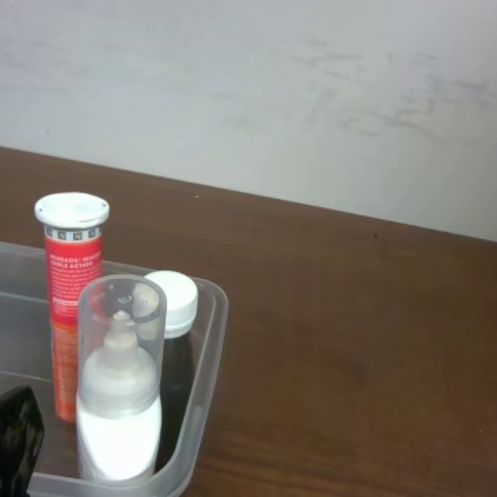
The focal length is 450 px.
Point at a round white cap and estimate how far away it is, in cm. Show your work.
Position in the image: (65, 211)
Edge pixels: (35, 210), (108, 210)
Size in the image = 108 - 35 = 73 px
True size ~ 3.3 cm
Depth = focal length * true size / size in the image = 450 * 3.3 / 73 = 20.3 cm
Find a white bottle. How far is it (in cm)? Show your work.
Position in the image: (118, 395)
Edge pixels: (78, 396), (158, 396)
Size in the image = 158 - 78 = 80 px
True size ~ 2.9 cm
Depth = focal length * true size / size in the image = 450 * 2.9 / 80 = 16.3 cm
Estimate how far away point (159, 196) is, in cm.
57.5
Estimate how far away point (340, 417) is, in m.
0.312
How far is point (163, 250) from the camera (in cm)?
46.4
